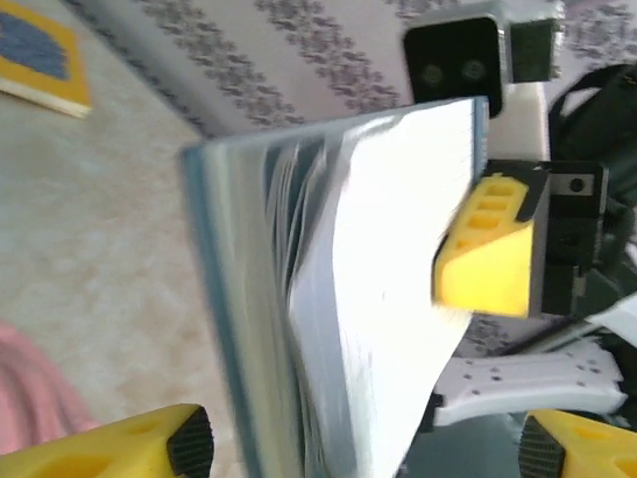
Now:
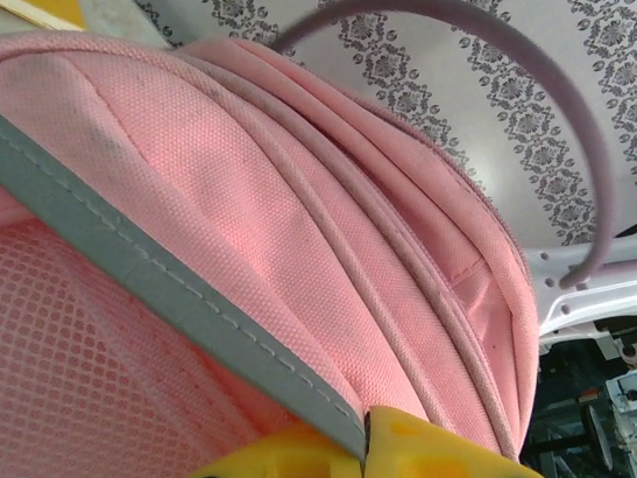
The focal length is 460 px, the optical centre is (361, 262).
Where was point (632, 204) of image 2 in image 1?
out of view
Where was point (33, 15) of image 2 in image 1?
[48, 102]
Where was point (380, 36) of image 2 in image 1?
[368, 80]
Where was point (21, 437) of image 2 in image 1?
out of view
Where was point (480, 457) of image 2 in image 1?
on the gripper
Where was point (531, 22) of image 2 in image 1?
hidden
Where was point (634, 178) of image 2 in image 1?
out of view
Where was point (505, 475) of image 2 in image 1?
on the gripper
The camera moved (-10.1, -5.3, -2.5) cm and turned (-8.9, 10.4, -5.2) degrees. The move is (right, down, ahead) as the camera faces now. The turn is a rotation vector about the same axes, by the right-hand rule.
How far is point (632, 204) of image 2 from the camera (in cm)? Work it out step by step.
In image 1: out of view, so can't triangulate
Estimated depth ≈ 72.3 cm
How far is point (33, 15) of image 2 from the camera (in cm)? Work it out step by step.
In image 1: (48, 102)
Lens distortion: small
With the camera's turn undone = (48, 102) rotated by (8.9, -10.4, 5.2) degrees = (-104, -60)
Parallax in x = -104 − 33 = -137 px
Pixels from centre = -104 − 361 = -465 px
Depth = (focal length × move right − pixels from centre × move ahead) ÷ parallax = (460 × (-10.1) − (-465) × (-2.5)) ÷ (-137) = (-4646 − 1162.5) ÷ (-137) = -5808.5 ÷ (-137) = 42.4 cm
